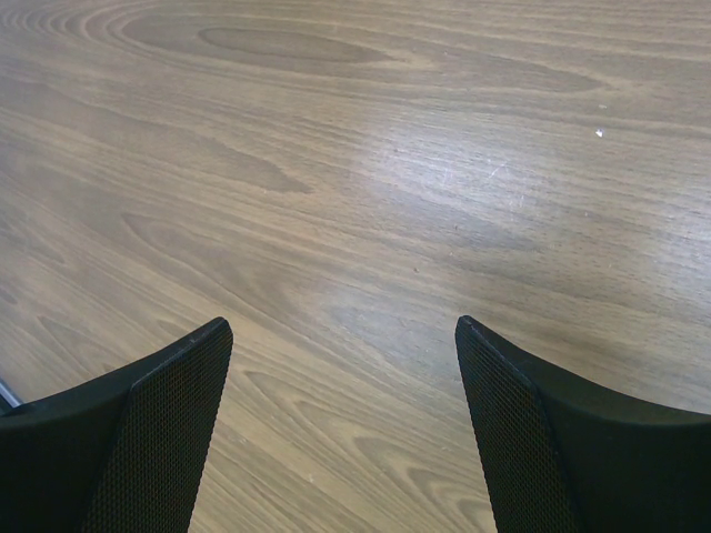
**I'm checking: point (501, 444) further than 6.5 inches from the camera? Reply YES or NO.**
NO

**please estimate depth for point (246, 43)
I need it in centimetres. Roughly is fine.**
28 centimetres

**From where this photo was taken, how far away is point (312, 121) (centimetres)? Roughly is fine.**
26 centimetres

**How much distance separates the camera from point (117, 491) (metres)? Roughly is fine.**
0.08 metres

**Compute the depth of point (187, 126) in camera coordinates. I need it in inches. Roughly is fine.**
12 inches

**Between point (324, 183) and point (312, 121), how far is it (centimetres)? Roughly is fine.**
4 centimetres

